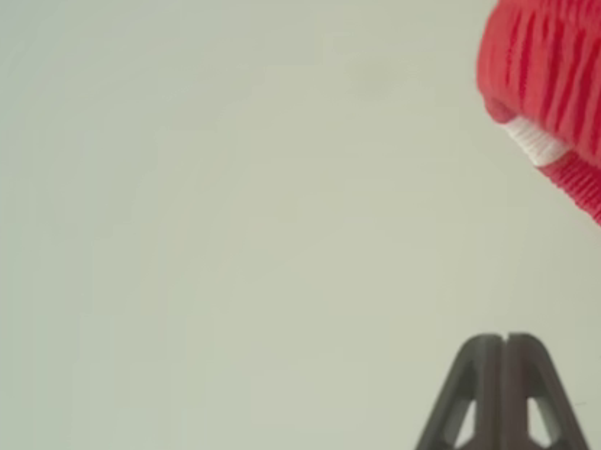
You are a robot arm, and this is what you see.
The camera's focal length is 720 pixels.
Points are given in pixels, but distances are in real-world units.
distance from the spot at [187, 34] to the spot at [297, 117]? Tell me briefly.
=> About 0.087 m apart.
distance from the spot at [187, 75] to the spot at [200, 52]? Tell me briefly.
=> About 0.018 m apart.
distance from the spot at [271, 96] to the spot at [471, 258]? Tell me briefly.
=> About 0.180 m apart.
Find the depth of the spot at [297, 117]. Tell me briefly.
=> I'd say 0.524 m.
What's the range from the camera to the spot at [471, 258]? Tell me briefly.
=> It's about 0.521 m away.
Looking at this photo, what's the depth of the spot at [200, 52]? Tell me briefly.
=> Its depth is about 0.524 m.
